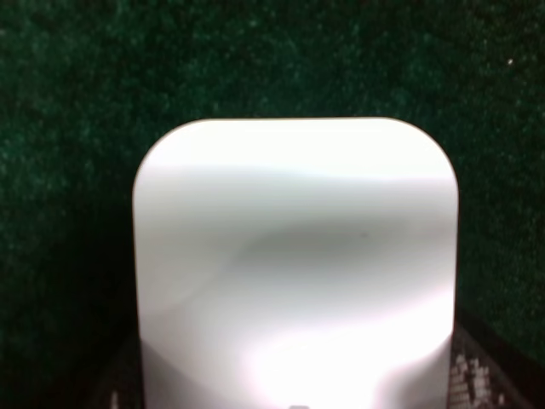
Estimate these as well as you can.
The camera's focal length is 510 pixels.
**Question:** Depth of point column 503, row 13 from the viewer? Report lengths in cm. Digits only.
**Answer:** 10.8

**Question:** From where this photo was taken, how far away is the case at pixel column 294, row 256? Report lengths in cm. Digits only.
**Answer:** 9.2

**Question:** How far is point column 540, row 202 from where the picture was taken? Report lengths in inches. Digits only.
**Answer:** 4.6

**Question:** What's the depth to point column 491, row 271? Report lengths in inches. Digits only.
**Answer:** 4.8

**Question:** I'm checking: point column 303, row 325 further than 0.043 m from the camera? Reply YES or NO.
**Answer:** YES.

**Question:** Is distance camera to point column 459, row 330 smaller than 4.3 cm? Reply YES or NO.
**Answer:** NO.

